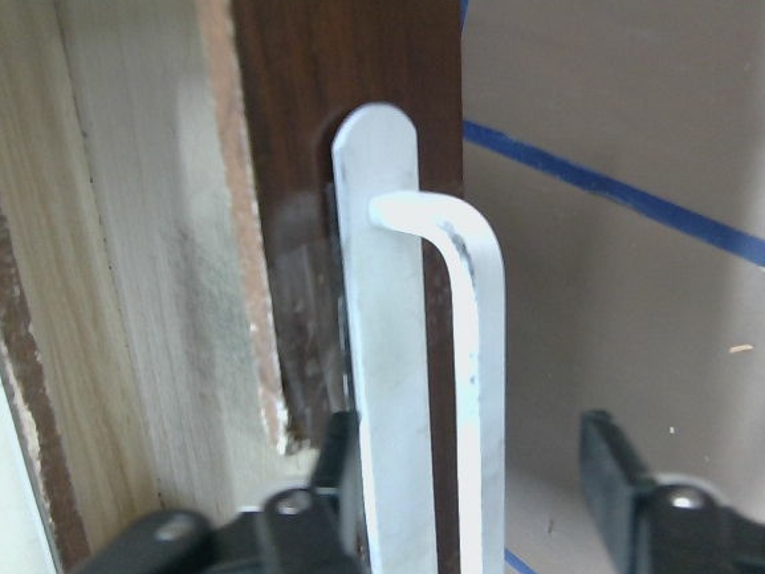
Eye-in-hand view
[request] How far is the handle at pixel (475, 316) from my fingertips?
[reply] 3.4 cm
